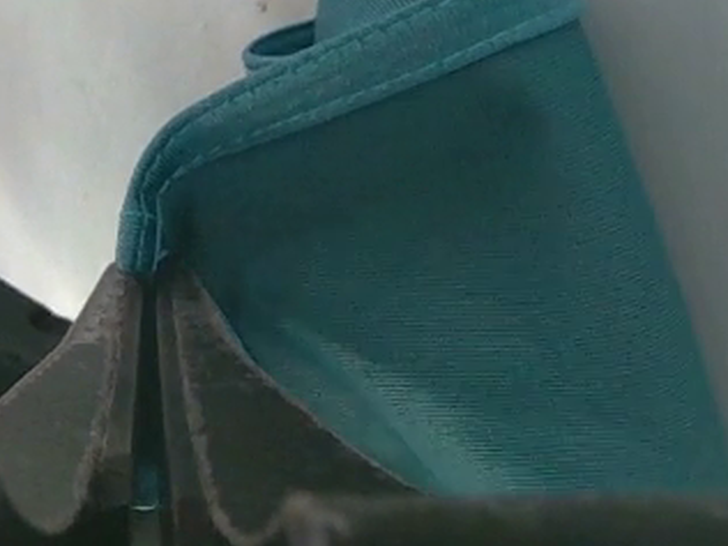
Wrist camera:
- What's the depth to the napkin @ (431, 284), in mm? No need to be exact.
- 153 mm
